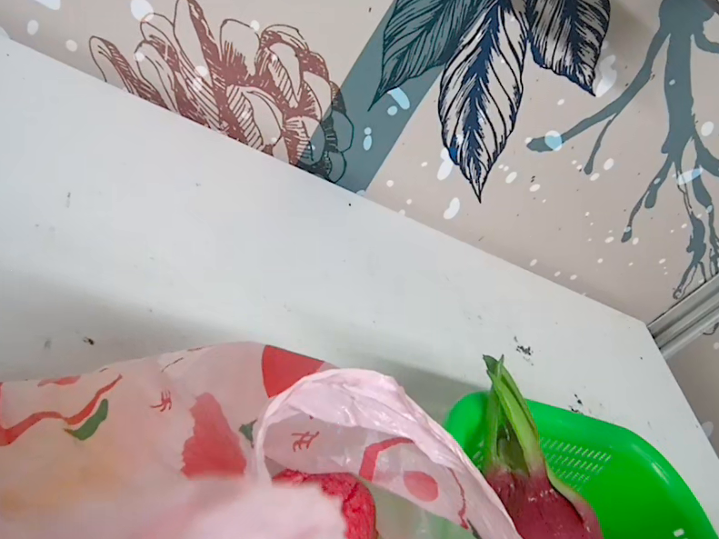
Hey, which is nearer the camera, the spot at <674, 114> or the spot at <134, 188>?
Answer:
spot at <134, 188>
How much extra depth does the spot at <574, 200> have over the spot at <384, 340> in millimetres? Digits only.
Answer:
224
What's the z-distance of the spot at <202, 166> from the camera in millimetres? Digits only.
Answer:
544
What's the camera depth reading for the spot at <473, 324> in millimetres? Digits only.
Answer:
653
